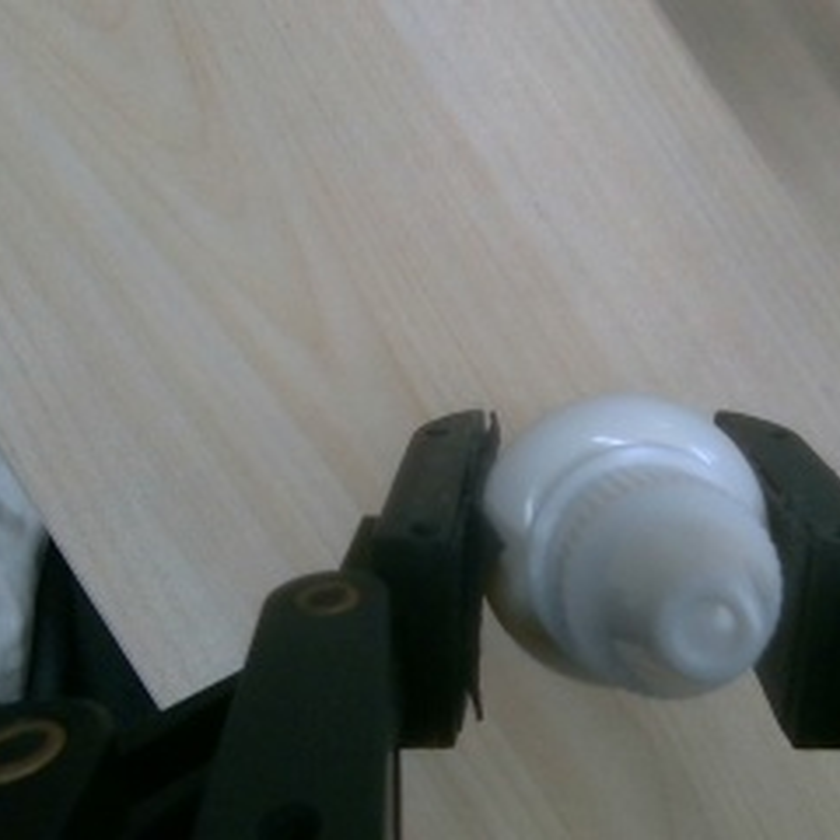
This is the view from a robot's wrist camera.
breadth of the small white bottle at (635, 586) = 0.03 meters
